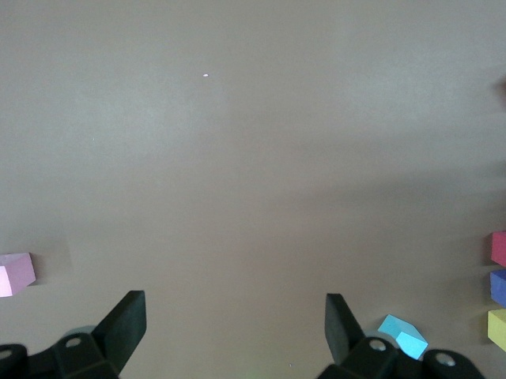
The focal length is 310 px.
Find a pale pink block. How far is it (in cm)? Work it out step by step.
Pixel: (16, 268)
Opposite edges: (17, 253), (17, 291)
Size in pixels = 291 - 253 = 38 px
True size ≈ 7.0 cm
Distance from the camera = focal length × true size / size in pixels = 310 × 7.0 / 38 = 57.1 cm
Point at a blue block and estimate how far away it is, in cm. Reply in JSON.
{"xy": [403, 332], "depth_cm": 58.5}
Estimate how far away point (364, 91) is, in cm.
54.3
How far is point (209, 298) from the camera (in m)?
0.623
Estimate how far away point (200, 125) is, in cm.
55.2
